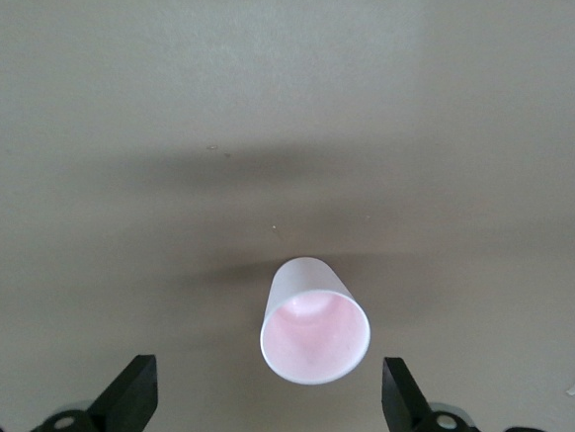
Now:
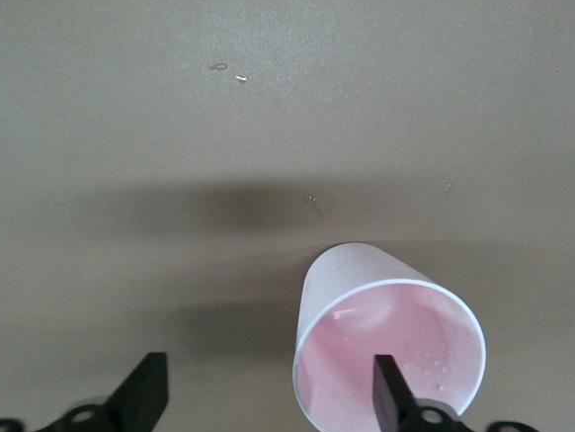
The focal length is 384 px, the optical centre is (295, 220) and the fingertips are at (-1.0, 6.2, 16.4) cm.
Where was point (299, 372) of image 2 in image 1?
[264, 339]
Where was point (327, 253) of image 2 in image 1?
[286, 264]
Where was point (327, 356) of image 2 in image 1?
[286, 330]
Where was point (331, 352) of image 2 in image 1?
[289, 327]
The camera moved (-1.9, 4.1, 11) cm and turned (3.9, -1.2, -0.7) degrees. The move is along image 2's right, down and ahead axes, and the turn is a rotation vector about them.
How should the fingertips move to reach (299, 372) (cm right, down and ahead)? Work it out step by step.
Match in image 1: (264, 339)
Lens distortion: small
Corrected for the turn = (264, 339) rotated by (-3.9, 1.2, 0.7) degrees = (270, 368)
Shift in x = 270 - 299 = -29 px
Pixels from centre = 270 - 295 = -25 px
Depth = (focal length · move right - pixels from centre · move ahead) / shift = (384 · (-1.9) - (-25) · 11) / (-29) = (-729.6 - (-275)) / (-29) = -454.6 / (-29) = 15.7 cm
Right of the camera = (x - centre x) · depth / focal length = (299 - 295) · 15.7 / 384 = 0.2 cm
Down from the camera = (y - centre y) · depth / focal length = (372 - 220) · 15.7 / 384 = 6.2 cm
From the fingertips = (right, down, depth) - fingertips = (0.2, 6.2, 15.7) - (-1.0, 6.2, 16.4) = (1.2, 0.0, -0.7) cm
Is that point where the fingertips would close? yes
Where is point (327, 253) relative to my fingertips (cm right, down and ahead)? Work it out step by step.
Match in image 1: (286, 264)
Lens distortion: small
Corrected for the turn = (286, 264) rotated by (-3.9, 1.2, 0.7) degrees = (293, 291)
Shift in y = 291 - 253 = 38 px
Pixels from centre = 291 - 220 = 71 px
Depth = (focal length · move down - pixels from centre · move ahead) / shift = (384 · 4.1 - 71 · 11) / 38 = (1574.4 - 781) / 38 = 793.4 / 38 = 20.9 cm
Right of the camera = (x - centre x) · depth / focal length = (327 - 295) · 20.9 / 384 = 1.7 cm
Down from the camera = (y - centre y) · depth / focal length = (253 - 220) · 20.9 / 384 = 1.8 cm
From the fingertips = (right, down, depth) - fingertips = (1.7, 1.8, 20.9) - (-1.0, 6.2, 16.4) = (2.7, -4.4, 4.5) cm
Is that point where the fingertips would close? no
